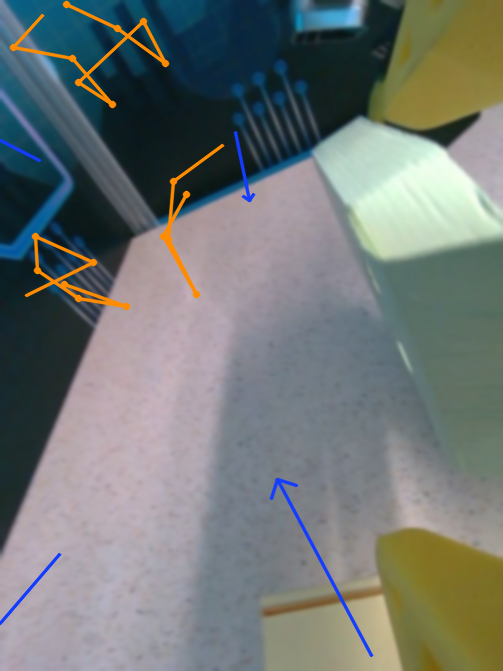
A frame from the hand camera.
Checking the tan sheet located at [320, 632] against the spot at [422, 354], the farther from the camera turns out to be the tan sheet located at [320, 632].
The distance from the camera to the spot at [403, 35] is 3.0 inches.
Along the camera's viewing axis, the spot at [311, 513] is 11.1 inches out.
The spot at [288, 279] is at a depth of 18.5 inches.
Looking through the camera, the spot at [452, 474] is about 10.1 inches away.
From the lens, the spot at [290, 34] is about 23.3 inches away.
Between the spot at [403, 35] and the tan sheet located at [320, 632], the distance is 9.3 inches.
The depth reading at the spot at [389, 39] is 9.9 inches.
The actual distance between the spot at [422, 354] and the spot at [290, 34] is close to 25.5 inches.
